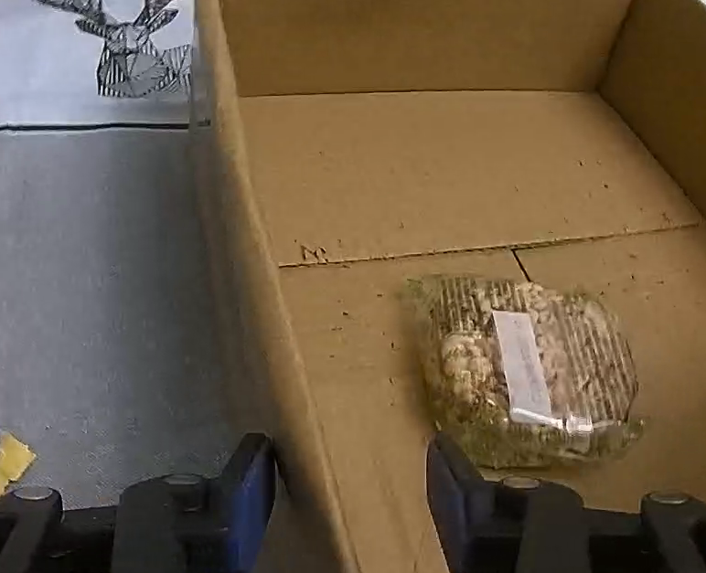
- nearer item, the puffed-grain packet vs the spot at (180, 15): The puffed-grain packet.
